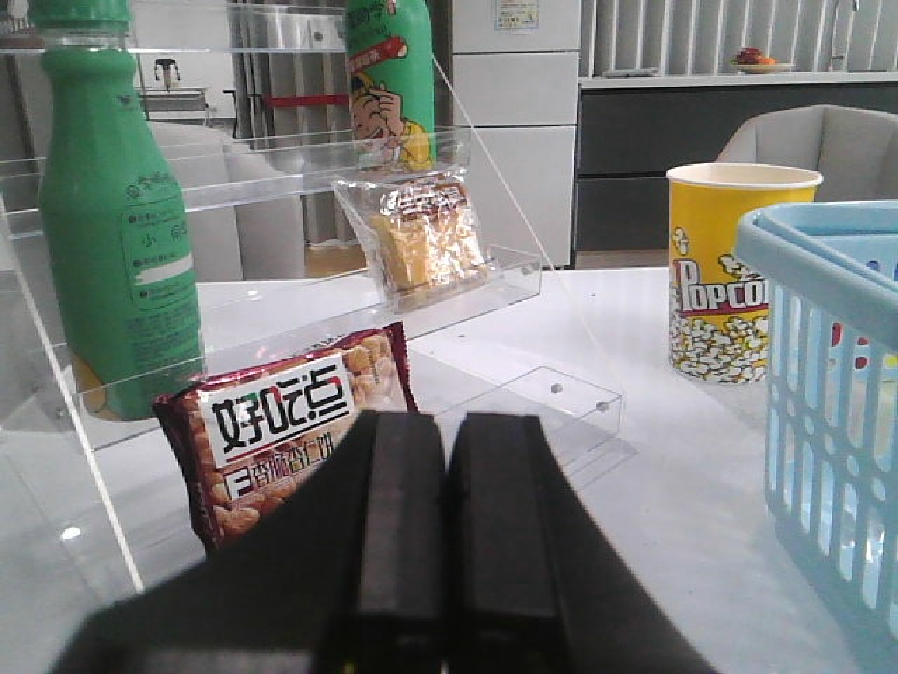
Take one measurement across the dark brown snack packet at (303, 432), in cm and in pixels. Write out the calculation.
Physical span ≈ 13.1 cm
Endpoints: (183, 472), (411, 397)
Span in pixels = sqrt((411 - 183)^2 + (472 - 397)^2) = 240 px
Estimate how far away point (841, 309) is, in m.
0.279
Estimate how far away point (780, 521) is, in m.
0.406
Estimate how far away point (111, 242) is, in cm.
32.6
